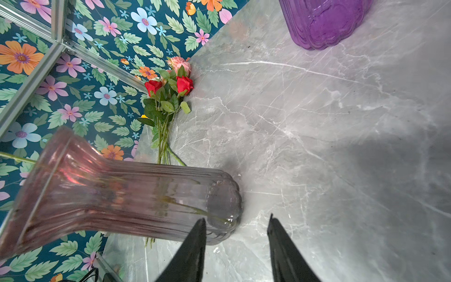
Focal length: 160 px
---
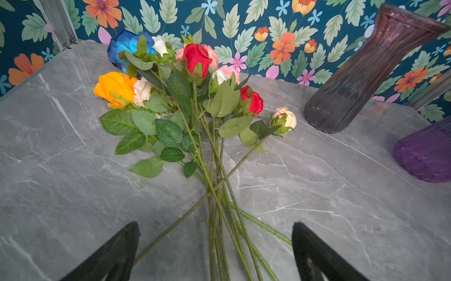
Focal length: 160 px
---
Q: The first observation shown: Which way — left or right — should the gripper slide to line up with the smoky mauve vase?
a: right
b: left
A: b
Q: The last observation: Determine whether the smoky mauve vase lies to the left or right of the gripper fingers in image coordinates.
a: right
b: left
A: a
